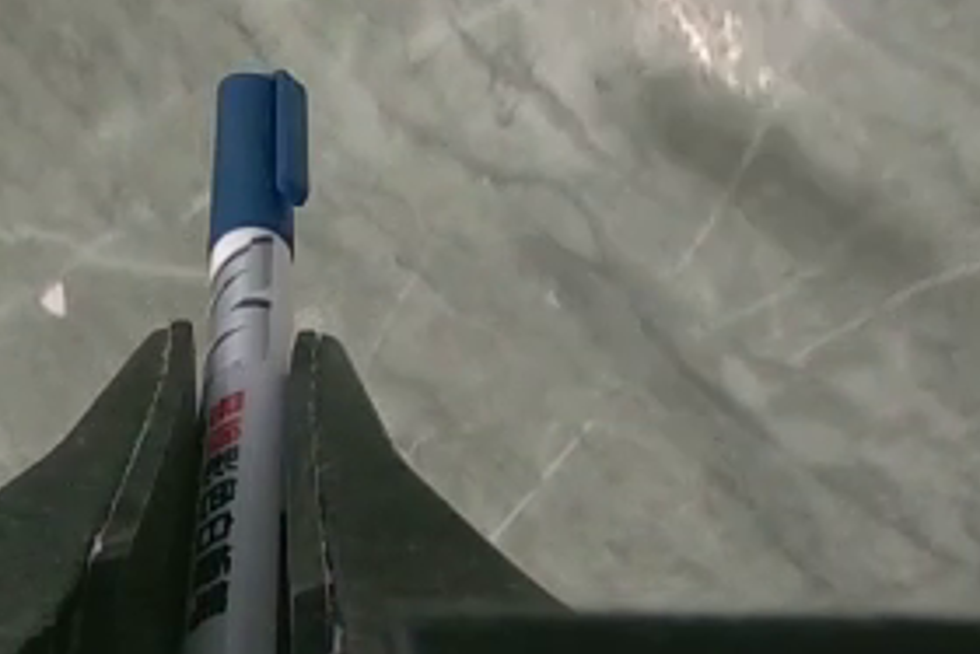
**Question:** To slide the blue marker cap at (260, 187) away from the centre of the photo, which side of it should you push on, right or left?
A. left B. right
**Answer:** B. right

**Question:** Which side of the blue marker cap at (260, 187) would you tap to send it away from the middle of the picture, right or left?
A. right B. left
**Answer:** A. right

